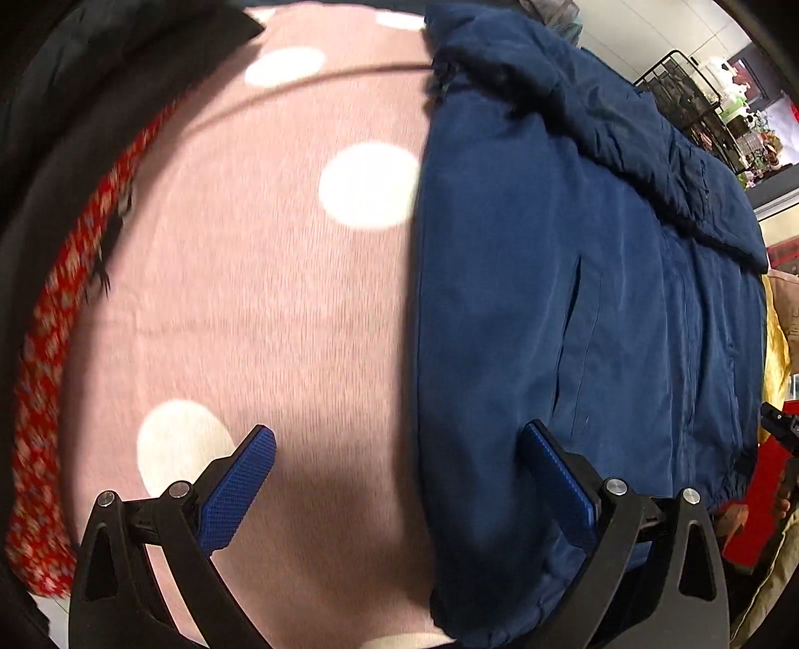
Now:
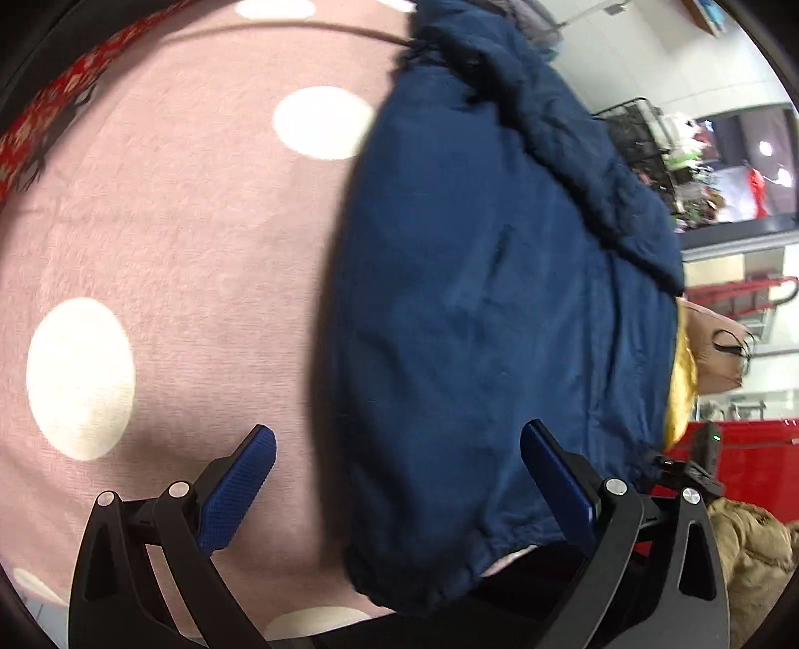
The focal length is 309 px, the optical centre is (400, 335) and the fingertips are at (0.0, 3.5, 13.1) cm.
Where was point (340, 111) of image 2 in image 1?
[385, 165]
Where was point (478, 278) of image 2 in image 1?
[552, 326]
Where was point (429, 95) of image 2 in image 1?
[468, 127]
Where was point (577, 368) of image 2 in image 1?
[666, 385]
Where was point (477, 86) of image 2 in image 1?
[514, 98]
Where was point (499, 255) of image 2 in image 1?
[574, 294]
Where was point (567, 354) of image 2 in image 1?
[654, 373]
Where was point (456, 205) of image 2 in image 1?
[520, 254]
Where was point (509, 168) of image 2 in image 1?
[569, 184]
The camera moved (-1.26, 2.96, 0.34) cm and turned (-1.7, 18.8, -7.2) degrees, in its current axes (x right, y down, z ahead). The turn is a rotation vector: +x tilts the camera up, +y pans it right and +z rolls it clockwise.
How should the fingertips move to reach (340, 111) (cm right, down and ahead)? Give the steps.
Match in image 1: (385, 165)
Lens distortion: too large to triangulate
Estimated depth: about 15.5 cm
Right of the camera: about -3.7 cm
Down from the camera: about -14.2 cm
Offset = (right, down, depth) - fingertips = (-3.7, -14.2, 15.5) - (0.0, 3.5, 13.1) = (-3.7, -17.7, 2.4) cm
Between the fingers? no
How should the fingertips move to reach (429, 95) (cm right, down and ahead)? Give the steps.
Match in image 1: (468, 127)
Lens distortion: too large to triangulate
Estimated depth: about 17.0 cm
Right of the camera: about 2.1 cm
Down from the camera: about -17.1 cm
Offset = (right, down, depth) - fingertips = (2.1, -17.1, 17.0) - (0.0, 3.5, 13.1) = (2.1, -20.6, 3.9) cm
Between the fingers? no
